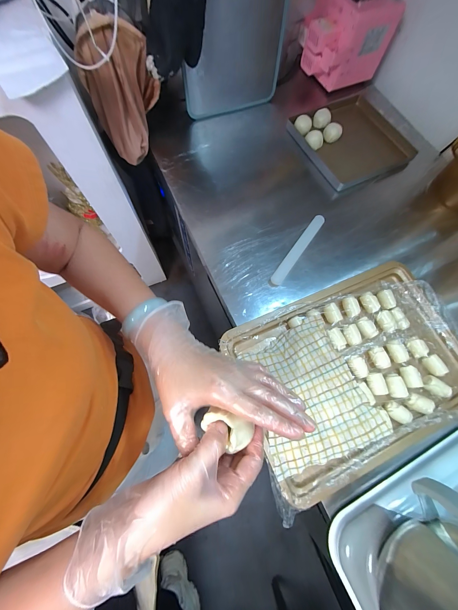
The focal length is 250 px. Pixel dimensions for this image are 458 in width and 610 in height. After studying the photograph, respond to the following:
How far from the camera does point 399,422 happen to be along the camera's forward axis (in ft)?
1.573

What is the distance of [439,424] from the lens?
474 mm

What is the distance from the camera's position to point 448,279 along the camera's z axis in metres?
0.755

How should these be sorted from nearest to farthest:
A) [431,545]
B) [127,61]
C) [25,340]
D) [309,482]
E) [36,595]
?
1. [25,340]
2. [36,595]
3. [431,545]
4. [309,482]
5. [127,61]

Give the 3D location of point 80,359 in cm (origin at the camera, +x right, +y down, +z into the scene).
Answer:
(-13.2, 4.9, 21.9)

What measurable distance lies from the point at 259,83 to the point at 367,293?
687 mm

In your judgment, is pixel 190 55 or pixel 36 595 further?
pixel 190 55

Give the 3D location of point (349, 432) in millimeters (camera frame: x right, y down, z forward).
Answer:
(223, 237, 455)

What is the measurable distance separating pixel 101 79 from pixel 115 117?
0.079 meters

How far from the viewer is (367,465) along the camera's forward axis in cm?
44.4

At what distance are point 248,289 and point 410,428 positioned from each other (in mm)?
422

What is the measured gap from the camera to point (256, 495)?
4.021 ft

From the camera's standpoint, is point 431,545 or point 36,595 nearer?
point 36,595

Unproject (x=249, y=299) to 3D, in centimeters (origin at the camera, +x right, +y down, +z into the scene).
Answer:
(4.9, -1.3, 57.2)

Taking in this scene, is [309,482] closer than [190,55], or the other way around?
[309,482]

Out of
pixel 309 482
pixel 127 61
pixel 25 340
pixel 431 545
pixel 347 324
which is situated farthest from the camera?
pixel 127 61

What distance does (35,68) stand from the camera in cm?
46.7

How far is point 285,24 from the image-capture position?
0.659 m

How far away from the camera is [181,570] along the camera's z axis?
1.054 m

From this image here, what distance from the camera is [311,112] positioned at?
73.5 centimetres

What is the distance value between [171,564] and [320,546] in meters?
0.698

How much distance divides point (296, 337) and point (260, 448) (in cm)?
31.0

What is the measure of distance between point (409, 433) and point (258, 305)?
382mm
